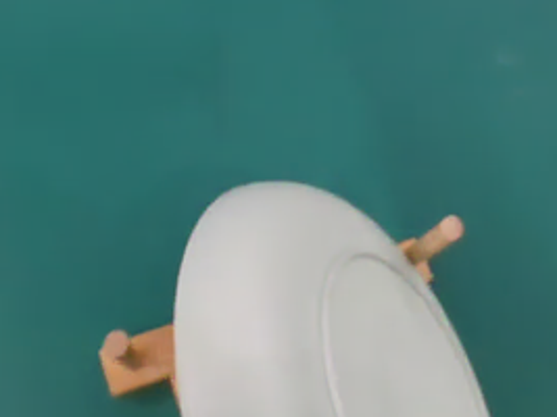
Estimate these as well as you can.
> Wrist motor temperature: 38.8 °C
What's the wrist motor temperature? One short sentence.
The wrist motor temperature is 38.8 °C.
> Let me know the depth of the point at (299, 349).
~11.5 inches
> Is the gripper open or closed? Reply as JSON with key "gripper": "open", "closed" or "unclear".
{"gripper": "unclear"}
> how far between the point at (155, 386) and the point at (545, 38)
~10.3 inches
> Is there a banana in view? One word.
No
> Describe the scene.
A large, smooth, white rounded object fills the lower middle of the view, with a curved line on its surface. Orange-tan pieces with peg-like ends stick out on both sides of it. The background is a plain teal-green surface.
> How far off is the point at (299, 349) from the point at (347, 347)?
~1.0 inches
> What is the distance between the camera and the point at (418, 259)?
~15.9 inches
